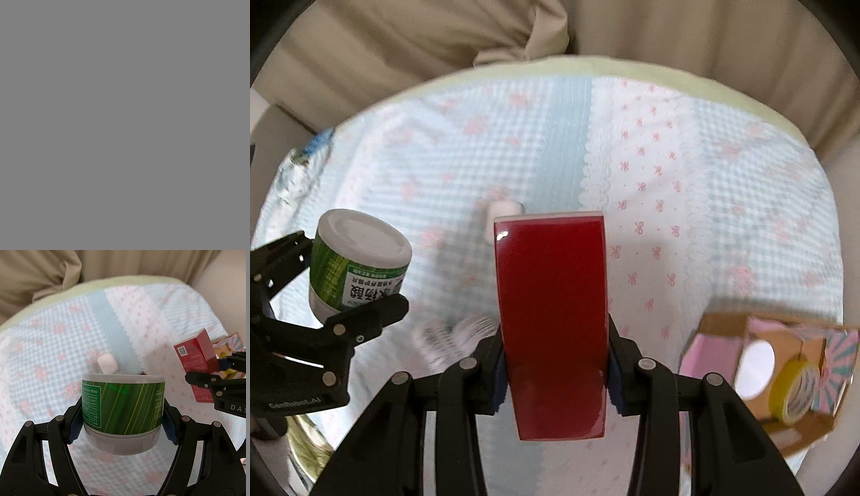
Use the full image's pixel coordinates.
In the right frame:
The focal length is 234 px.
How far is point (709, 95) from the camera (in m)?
0.294
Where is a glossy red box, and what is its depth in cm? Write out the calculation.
Position in the image: (552, 305)
Edge pixels: (501, 330), (608, 324)
Apparent size = √((608 - 501)² + (330 - 324)²) = 107 px
Actual size ≈ 3.9 cm
Depth = focal length × actual size / apparent size = 234 × 3.9 / 107 = 8.5 cm
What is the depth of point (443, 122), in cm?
35.9
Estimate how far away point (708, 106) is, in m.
0.285
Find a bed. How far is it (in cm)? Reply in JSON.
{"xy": [688, 160], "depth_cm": 27.3}
